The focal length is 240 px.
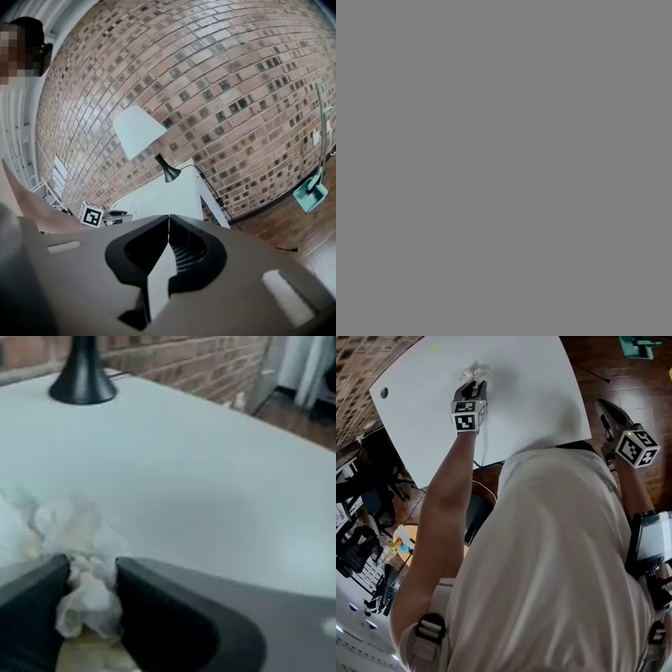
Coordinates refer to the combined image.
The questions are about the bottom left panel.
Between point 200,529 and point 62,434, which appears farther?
point 62,434

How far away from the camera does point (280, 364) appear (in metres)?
2.47

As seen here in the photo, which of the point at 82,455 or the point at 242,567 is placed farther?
the point at 82,455

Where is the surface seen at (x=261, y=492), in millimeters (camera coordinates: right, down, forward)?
(76, -7, 207)

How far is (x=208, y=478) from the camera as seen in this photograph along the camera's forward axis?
0.681 feet

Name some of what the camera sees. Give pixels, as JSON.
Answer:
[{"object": "crumpled white tissue", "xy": [30, 541]}]

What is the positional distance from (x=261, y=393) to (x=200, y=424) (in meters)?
2.28

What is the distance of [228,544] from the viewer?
0.539 feet

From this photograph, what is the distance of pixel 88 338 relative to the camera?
0.765 feet

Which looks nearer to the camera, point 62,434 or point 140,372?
point 62,434

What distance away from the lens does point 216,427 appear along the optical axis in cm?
27.6

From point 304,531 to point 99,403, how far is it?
0.800 feet

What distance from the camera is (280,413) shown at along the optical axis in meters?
2.44

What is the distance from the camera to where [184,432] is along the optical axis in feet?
0.84

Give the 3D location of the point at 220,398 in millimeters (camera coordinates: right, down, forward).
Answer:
(269, -487, 1140)

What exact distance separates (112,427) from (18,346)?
0.21 meters

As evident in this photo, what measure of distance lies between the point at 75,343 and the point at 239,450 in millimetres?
222

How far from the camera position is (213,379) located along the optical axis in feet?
3.11
